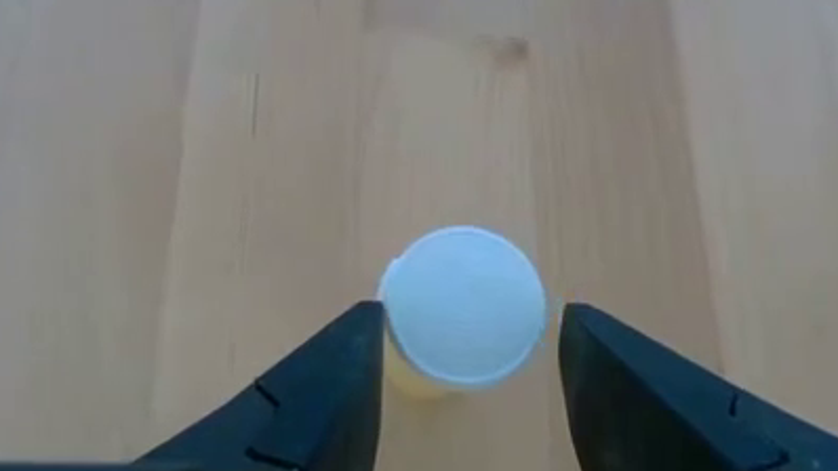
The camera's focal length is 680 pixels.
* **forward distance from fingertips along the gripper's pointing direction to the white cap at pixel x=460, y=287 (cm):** 0.5
